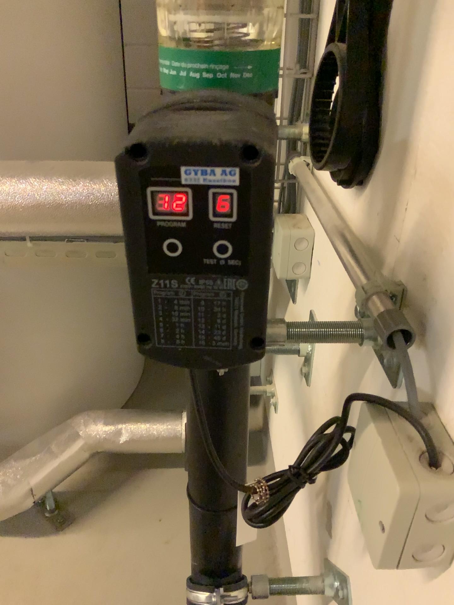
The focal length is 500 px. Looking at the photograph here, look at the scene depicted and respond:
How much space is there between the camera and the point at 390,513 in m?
0.31

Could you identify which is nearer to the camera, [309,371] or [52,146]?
[309,371]

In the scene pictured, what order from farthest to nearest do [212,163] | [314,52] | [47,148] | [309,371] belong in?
[47,148]
[309,371]
[314,52]
[212,163]

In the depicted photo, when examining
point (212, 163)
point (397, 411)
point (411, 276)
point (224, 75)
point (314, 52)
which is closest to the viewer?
point (212, 163)

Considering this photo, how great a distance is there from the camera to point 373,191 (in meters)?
0.47

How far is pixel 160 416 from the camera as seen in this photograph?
1.19 metres

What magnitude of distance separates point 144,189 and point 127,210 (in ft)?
0.40

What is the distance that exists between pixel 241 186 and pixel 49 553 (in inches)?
44.6

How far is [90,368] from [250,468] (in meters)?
0.50

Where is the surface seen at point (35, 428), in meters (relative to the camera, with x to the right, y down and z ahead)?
(-0.48, 0.33, 1.26)

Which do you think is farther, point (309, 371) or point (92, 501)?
point (92, 501)

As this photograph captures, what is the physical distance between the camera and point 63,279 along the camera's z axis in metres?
1.17

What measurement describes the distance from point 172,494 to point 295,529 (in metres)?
0.45

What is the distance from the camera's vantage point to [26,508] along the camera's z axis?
1.16m

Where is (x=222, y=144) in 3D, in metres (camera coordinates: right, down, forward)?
(0.00, -0.07, 0.22)

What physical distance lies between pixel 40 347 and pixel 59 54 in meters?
0.64

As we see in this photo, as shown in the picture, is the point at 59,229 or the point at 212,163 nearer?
the point at 212,163

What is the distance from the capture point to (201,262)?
245mm

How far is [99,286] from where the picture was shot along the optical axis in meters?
1.29

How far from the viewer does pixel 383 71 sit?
43 centimetres

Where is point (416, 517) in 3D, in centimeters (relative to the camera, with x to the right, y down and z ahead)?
(12, 14, 31)

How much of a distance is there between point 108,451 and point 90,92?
0.83 metres

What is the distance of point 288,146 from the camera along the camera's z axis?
0.71 m
